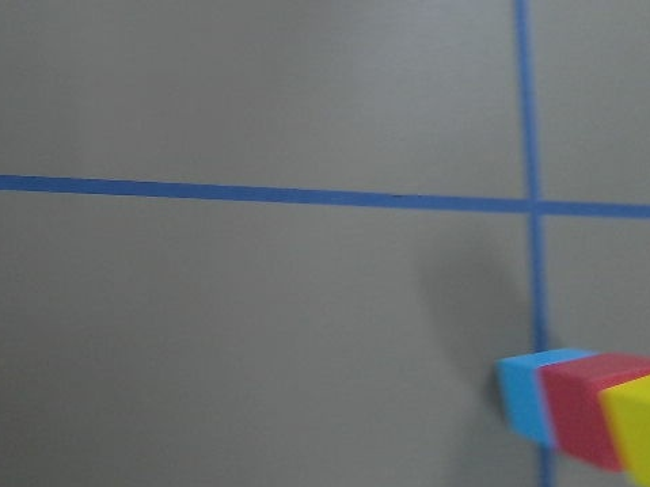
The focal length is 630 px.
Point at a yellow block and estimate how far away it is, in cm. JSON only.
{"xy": [641, 407], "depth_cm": 29.9}
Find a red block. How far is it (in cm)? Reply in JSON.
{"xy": [574, 383], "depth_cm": 34.1}
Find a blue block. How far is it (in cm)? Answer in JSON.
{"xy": [525, 410], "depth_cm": 39.5}
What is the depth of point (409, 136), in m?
0.433
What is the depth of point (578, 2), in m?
0.452
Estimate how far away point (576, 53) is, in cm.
44.8
